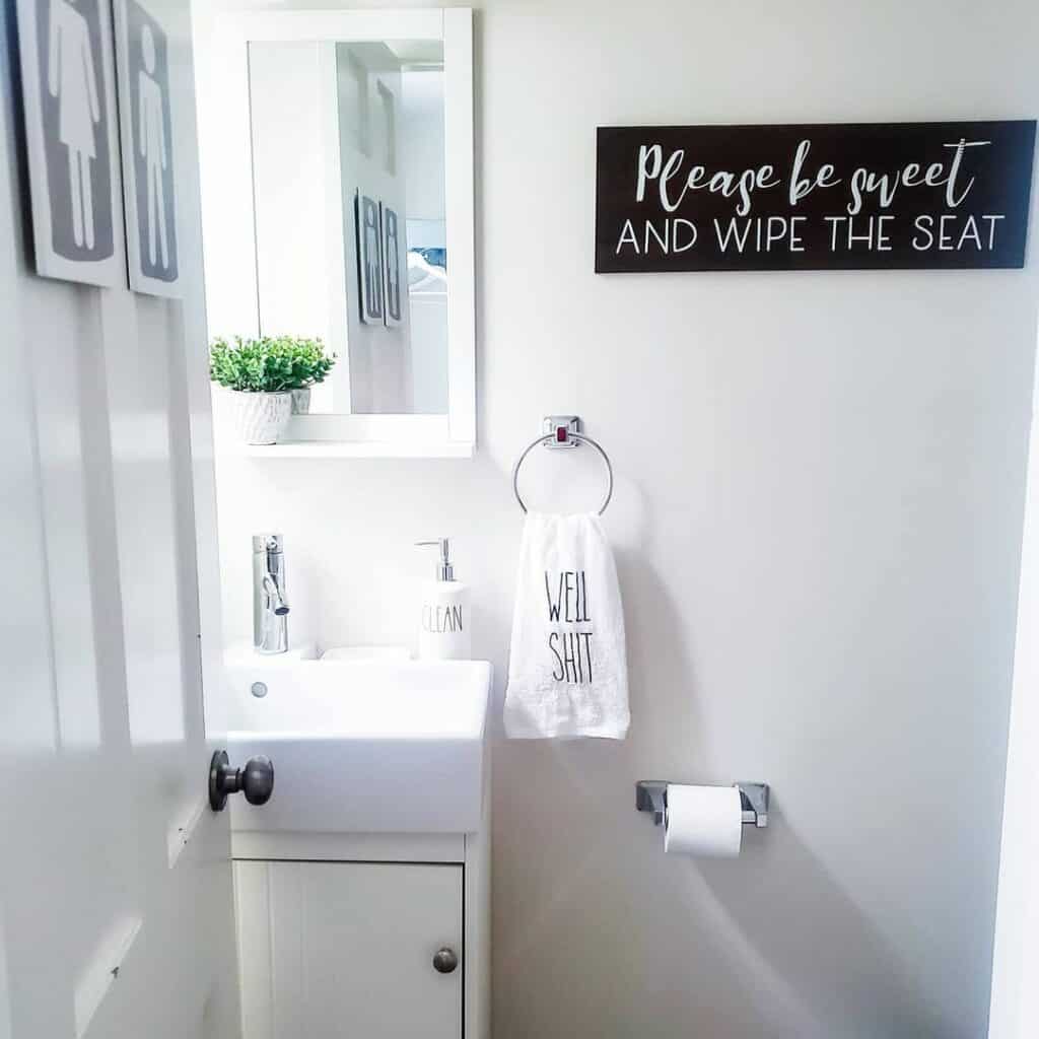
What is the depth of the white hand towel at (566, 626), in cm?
158.9
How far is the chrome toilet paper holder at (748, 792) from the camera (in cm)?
169.5
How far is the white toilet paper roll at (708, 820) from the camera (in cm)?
159.8
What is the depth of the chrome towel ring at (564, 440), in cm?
160.0
